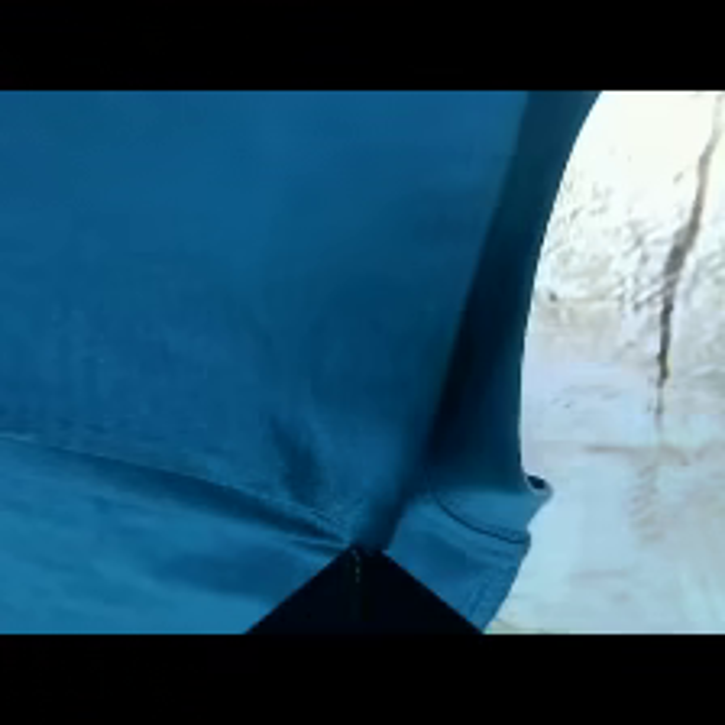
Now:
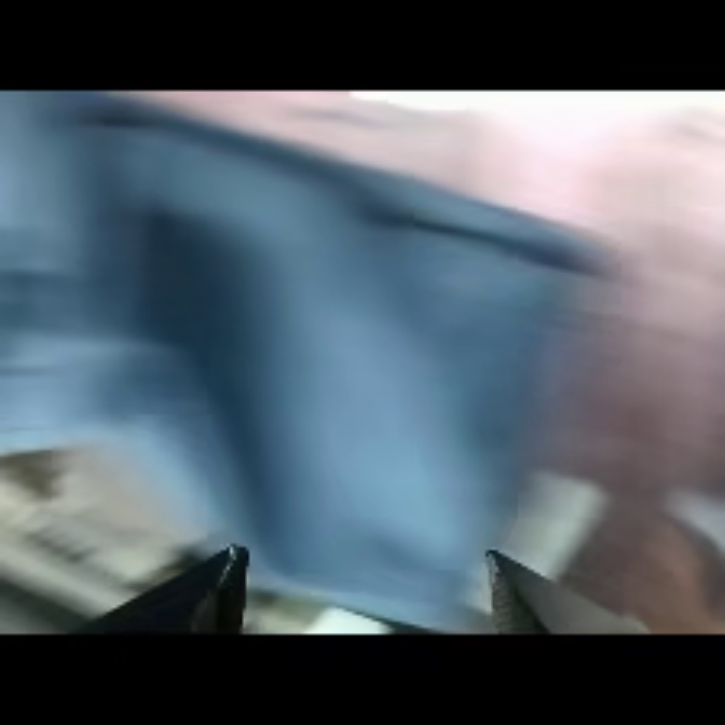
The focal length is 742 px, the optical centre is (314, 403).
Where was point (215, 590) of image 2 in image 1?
on the gripper
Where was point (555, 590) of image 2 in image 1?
on the gripper
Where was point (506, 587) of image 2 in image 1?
on the gripper
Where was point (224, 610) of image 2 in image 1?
on the gripper
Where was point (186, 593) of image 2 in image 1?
on the gripper
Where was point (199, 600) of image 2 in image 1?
on the gripper
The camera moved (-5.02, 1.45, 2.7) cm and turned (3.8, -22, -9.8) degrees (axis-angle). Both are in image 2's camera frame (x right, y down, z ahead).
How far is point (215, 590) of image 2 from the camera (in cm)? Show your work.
Same point in image 1: it moves with the camera, so can't triangulate
Estimated depth ~ 16.6 cm
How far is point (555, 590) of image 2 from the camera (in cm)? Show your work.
Same point in image 1: it moves with the camera, so can't triangulate
Estimated depth ~ 16.0 cm
